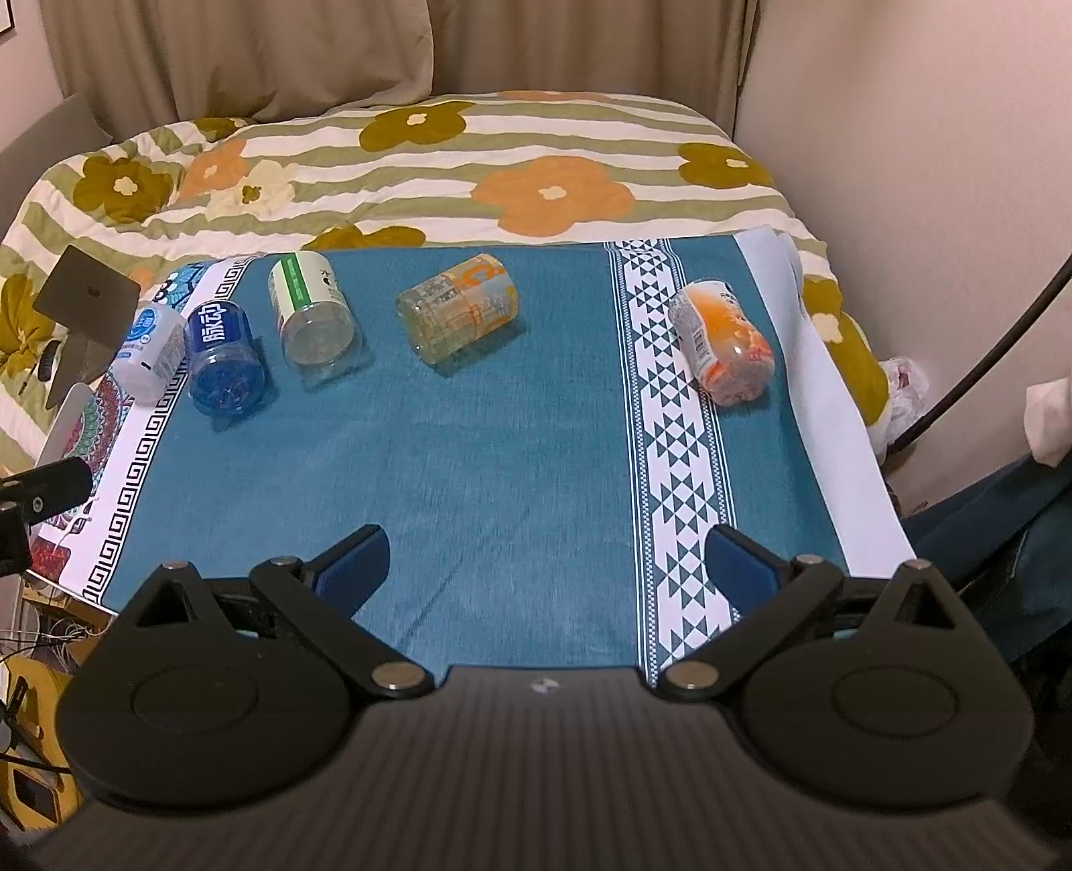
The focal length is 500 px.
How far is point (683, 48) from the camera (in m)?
1.159
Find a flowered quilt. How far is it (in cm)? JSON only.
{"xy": [549, 167], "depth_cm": 90.3}
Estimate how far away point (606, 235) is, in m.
0.784
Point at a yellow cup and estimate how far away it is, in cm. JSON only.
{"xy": [459, 312], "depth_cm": 35.2}
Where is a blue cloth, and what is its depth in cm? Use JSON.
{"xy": [468, 470], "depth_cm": 33.3}
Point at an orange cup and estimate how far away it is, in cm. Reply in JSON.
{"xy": [724, 341], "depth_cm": 32.8}
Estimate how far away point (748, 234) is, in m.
0.486
